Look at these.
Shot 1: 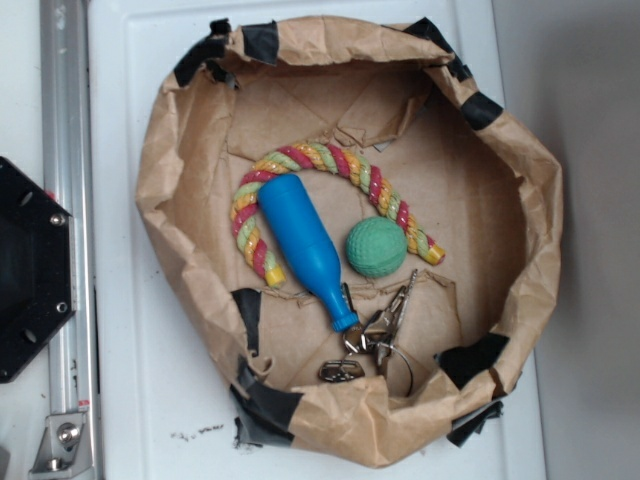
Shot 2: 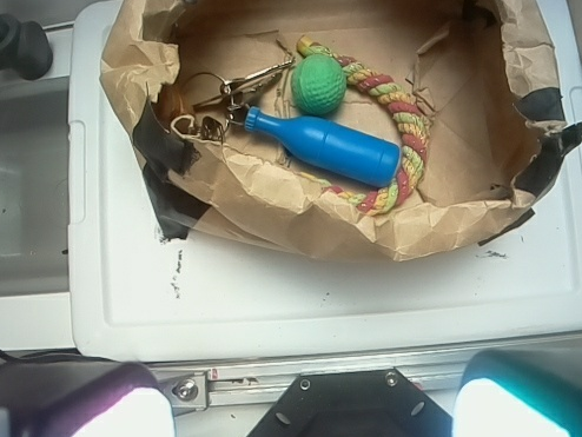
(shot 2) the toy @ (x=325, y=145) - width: 1.3 in.
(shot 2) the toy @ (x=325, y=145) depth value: 10.6 in.
